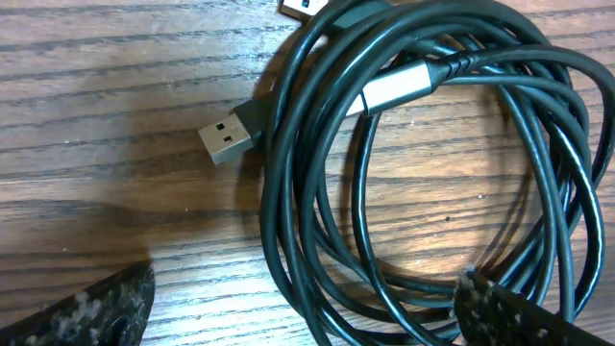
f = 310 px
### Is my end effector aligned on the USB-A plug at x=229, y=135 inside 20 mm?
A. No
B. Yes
A

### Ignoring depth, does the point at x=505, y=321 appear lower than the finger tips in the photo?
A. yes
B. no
A

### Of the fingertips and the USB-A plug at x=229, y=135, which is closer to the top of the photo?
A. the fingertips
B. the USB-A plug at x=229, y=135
B

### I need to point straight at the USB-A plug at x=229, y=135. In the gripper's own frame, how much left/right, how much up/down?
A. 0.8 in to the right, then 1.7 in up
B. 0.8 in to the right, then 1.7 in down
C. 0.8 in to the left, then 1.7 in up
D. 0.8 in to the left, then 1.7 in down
C

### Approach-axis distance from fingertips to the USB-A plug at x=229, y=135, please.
0.5 in.

